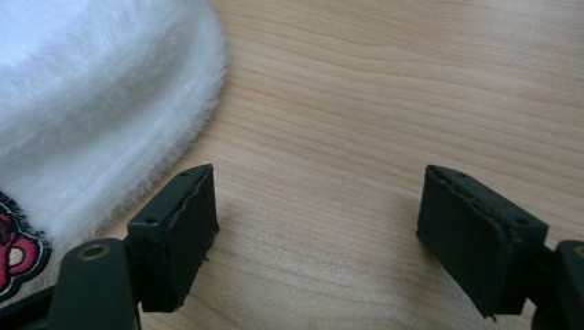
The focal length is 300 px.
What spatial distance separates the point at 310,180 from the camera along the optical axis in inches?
4.34

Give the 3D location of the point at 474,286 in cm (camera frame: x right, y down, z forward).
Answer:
(4.1, 2.7, 6.6)

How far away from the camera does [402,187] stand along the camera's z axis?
0.109 metres

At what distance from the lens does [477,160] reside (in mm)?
114

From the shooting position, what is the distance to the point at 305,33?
0.152 m

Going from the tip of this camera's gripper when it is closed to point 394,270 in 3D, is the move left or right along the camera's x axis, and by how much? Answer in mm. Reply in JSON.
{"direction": "right", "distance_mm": 24}

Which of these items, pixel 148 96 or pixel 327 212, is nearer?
pixel 327 212

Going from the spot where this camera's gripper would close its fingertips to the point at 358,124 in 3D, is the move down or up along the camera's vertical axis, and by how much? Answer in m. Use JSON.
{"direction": "up", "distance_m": 0.023}

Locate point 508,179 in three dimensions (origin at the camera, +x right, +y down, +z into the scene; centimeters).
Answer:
(8.0, 0.5, 11.0)

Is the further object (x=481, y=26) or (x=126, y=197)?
(x=481, y=26)

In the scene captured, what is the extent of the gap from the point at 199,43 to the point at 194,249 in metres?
0.107

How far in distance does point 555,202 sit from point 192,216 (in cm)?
12.2

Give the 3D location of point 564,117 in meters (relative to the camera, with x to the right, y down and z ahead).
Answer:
(0.113, -0.020, 0.124)

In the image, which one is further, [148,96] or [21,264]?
[148,96]

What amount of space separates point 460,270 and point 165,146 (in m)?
0.105

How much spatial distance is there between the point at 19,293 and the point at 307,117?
0.114 meters

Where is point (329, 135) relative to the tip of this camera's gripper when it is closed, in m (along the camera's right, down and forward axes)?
(0.007, -0.018, 0.008)

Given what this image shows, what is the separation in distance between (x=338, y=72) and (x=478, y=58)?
6.9 cm

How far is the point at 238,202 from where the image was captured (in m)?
0.106

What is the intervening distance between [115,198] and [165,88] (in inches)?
1.99

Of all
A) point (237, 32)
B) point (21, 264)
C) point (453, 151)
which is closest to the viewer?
point (21, 264)

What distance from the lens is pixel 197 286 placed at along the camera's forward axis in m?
0.093

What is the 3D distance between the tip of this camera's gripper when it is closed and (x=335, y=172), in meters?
0.008

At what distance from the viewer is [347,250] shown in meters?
0.098

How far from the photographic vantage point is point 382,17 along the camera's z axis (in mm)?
159

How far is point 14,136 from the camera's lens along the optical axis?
108mm

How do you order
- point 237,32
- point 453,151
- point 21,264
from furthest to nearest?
point 237,32
point 453,151
point 21,264
